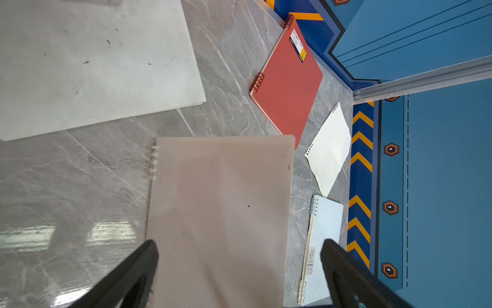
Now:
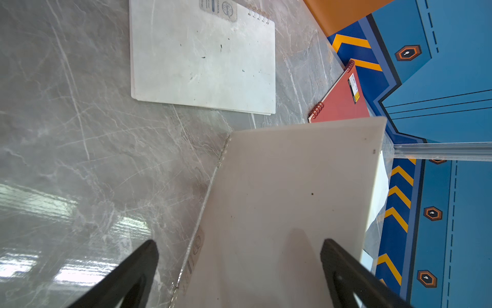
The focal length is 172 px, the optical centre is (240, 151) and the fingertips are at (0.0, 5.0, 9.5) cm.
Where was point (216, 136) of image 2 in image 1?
[138, 147]
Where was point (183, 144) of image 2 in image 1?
[94, 170]
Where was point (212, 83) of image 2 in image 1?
[109, 90]
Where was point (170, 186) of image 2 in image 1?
[93, 218]
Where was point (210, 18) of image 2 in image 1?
[79, 8]
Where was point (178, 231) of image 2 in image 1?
[120, 258]
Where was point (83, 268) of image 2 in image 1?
out of view
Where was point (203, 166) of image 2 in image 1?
[130, 184]
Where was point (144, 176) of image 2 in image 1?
[54, 220]
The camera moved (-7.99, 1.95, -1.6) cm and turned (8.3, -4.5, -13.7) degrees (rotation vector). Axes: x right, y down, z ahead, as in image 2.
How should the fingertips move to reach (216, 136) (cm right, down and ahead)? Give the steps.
In image 1: (138, 147)
Lens distortion: small
With the camera's turn undone = (138, 147) rotated by (-8.3, 4.5, 13.7) degrees = (156, 150)
Disparity in x = 156 − 216 = -60 px
Pixels from centre = 156 − 240 = -84 px
Depth = (focal length × move right − pixels from centre × move ahead) ÷ disparity = (172 × (-7.99) − (-84) × (-1.6)) ÷ (-60) = (-1374.28 − 134.4) ÷ (-60) = -1508.68 ÷ (-60) = 25.1 cm
Right of the camera = (x − centre x) × depth ÷ focal length = (216 − 240) × 25.1 ÷ 172 = -3.5 cm
Down from the camera = (y − centre y) × depth ÷ focal length = (136 − 151) × 25.1 ÷ 172 = -2.2 cm
From the fingertips = (right, down, depth) − fingertips = (-3.5, -2.2, 25.1) − (0.0, 5.0, 9.5) = (-3.5, -7.2, 15.6) cm
Would the fingertips close on that exact spot? no
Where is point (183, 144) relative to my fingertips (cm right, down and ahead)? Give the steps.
In image 1: (94, 170)
Lens distortion: small
With the camera's turn undone = (94, 170) rotated by (-8.3, 4.5, 13.7) degrees = (111, 161)
Disparity in x = 111 − 183 = -72 px
Pixels from centre = 111 − 240 = -129 px
Depth = (focal length × move right − pixels from centre × move ahead) ÷ disparity = (172 × (-7.99) − (-129) × (-1.6)) ÷ (-72) = (-1374.28 − 206.4) ÷ (-72) = -1580.68 ÷ (-72) = 22.0 cm
Right of the camera = (x − centre x) × depth ÷ focal length = (183 − 240) × 22.0 ÷ 172 = -7.3 cm
Down from the camera = (y − centre y) × depth ÷ focal length = (144 − 151) × 22.0 ÷ 172 = -0.9 cm
From the fingertips = (right, down, depth) − fingertips = (-7.3, -0.9, 22.0) − (0.0, 5.0, 9.5) = (-7.3, -5.9, 12.5) cm
Would the fingertips close on that exact spot? no
